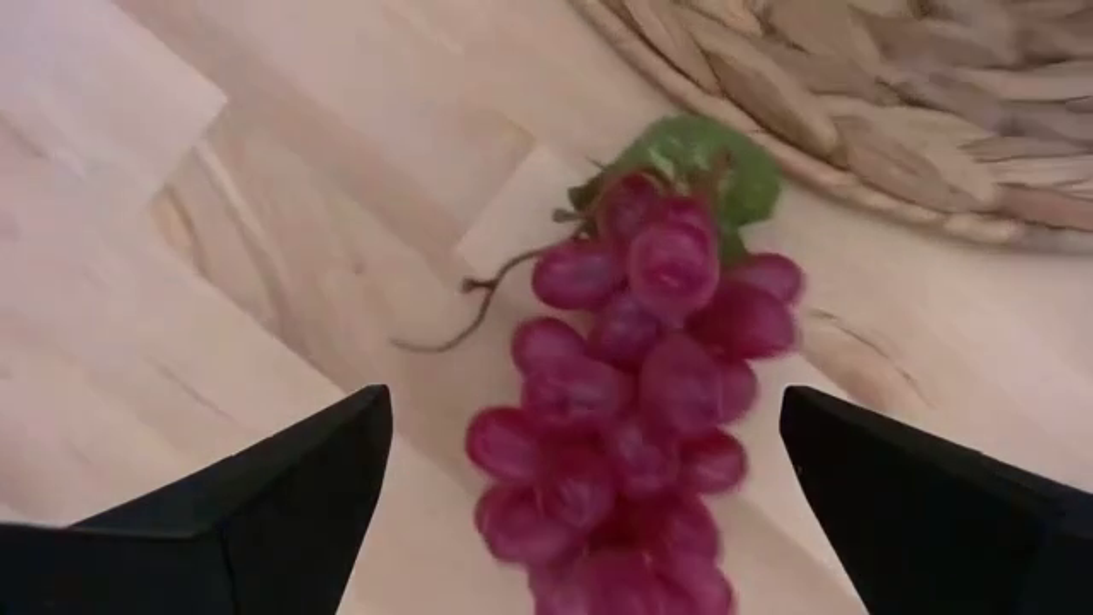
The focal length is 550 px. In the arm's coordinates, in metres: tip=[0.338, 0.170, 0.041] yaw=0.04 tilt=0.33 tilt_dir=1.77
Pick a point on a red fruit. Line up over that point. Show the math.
Red fruit: at (502, 434)
Going straight down, the gripper lands at: (594, 398)
Gap right in the picture: about -0.020 m
Gap up in the picture: about -0.009 m
Picture right, in the arm's axes = (cos(yaw), sin(yaw)) = (cos(0.04), sin(0.04)) = (0.999, 0.040)
Picture up, in the arm's axes = (-sin(yaw), cos(yaw)) = (-0.040, 0.999)
Move = gap right * picture right + gap up * picture up = -0.020 * (0.999, 0.040) + (-0.009) * (-0.040, 0.999) = (-0.020, -0.010) m
Target = tip + move = (0.338, 0.170) + (-0.020, -0.010) = (0.318, 0.160) m
Length of the move = sqrt((-0.020)^2 + (-0.010)^2) = 0.022 m
Already lined up (within 0.02 m)? 0.022 >= 0.02, so no
